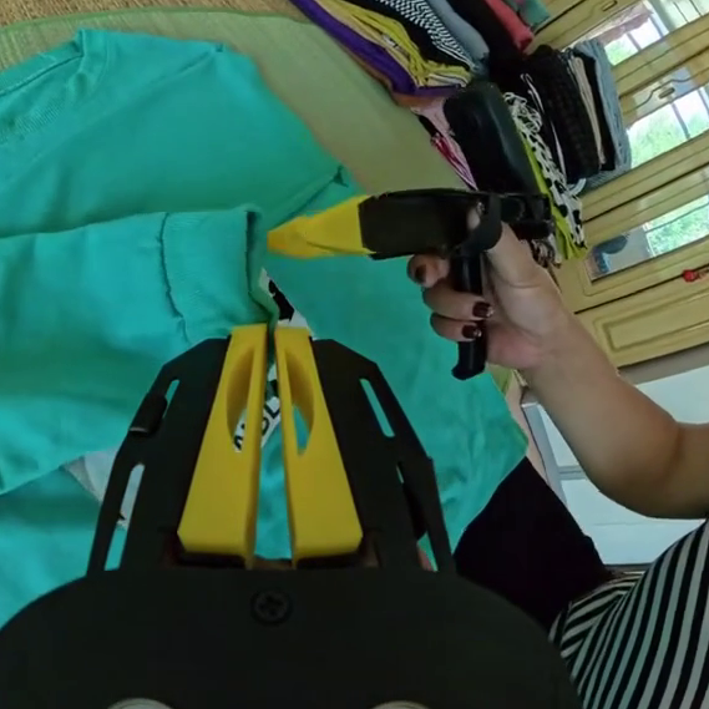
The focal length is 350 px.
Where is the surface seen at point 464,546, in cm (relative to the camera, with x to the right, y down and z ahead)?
(20.7, 33.2, 56.3)

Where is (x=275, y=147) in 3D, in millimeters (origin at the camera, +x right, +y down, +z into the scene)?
(-101, -299, 444)

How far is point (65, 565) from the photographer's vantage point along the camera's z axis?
0.642 ft

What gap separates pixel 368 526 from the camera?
68 mm

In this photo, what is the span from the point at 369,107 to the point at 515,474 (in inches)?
33.19

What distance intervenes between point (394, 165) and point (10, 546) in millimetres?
856

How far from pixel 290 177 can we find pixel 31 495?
0.493 metres

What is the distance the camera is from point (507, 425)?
0.645 m

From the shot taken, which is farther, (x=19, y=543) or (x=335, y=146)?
(x=335, y=146)

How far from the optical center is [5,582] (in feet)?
0.506

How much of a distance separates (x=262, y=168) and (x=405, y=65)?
622mm

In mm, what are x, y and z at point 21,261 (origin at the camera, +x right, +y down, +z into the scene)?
(-286, -83, 206)

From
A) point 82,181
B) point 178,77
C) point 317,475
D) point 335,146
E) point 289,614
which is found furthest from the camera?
point 335,146

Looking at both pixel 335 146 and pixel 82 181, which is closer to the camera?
pixel 82 181

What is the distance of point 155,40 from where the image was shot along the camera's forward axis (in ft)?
1.123

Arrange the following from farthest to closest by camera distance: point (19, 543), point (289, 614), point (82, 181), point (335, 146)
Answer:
point (335, 146) → point (82, 181) → point (19, 543) → point (289, 614)

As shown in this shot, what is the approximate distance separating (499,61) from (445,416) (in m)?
1.548

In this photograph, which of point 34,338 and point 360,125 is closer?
point 34,338

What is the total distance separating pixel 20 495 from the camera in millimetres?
189

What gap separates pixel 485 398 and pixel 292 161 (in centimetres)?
51.7

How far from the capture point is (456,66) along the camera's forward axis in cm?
80.3

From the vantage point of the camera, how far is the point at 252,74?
1.486ft

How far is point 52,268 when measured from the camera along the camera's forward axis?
0.219 metres
